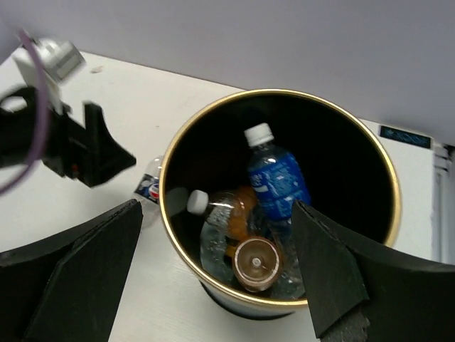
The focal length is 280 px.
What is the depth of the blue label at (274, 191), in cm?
33.0
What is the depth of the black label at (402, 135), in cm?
57.0
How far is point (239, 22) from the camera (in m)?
0.534
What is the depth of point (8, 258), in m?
0.070
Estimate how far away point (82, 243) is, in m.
0.088
